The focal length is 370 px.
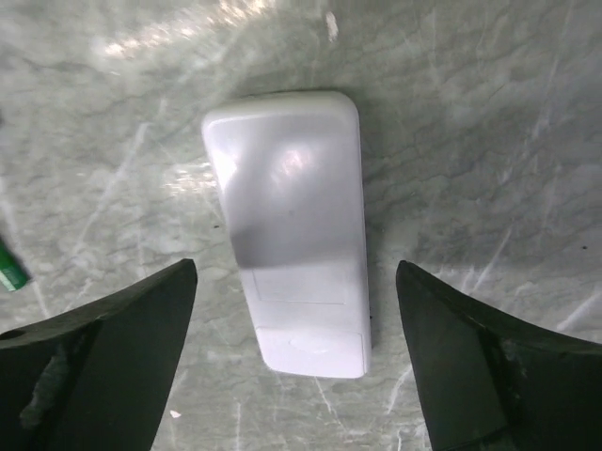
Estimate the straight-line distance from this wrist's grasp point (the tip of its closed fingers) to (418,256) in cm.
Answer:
5.3

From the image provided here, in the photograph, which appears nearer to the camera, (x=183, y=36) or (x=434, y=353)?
(x=434, y=353)

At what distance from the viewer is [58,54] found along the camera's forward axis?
0.466ft

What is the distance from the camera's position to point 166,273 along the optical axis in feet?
0.411

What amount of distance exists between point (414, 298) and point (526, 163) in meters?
0.062

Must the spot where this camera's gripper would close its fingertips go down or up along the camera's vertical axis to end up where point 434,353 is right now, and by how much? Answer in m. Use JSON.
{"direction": "down", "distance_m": 0.018}

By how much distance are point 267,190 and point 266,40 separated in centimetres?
5.1

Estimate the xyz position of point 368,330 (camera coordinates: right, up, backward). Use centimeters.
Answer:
(2.7, -4.7, -16.3)

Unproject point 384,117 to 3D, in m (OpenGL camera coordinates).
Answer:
(0.027, 0.037, -0.130)

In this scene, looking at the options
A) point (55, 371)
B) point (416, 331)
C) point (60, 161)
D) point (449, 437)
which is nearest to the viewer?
point (55, 371)

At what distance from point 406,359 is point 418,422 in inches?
2.09

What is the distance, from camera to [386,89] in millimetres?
126

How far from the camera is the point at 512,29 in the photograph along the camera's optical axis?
11.0 cm

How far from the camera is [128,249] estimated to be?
7.37 inches

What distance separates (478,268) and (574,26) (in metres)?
0.090

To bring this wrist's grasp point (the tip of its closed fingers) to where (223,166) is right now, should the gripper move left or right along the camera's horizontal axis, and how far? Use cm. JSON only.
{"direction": "left", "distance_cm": 2.5}

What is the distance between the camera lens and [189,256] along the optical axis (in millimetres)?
181

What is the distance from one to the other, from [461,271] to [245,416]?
0.575 feet

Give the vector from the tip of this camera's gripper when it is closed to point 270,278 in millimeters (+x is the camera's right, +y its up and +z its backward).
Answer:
(-10, -5, -7)

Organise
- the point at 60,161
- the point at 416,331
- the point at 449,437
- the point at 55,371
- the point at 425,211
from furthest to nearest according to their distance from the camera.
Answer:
the point at 60,161, the point at 425,211, the point at 416,331, the point at 449,437, the point at 55,371

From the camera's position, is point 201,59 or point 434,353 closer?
point 434,353

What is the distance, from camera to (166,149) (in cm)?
15.4

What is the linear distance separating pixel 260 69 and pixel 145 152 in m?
0.063

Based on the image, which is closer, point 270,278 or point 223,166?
point 223,166

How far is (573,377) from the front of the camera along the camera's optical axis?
48 millimetres

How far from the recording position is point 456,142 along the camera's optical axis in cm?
13.0

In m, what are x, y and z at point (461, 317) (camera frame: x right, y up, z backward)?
(0.037, -0.022, -0.088)
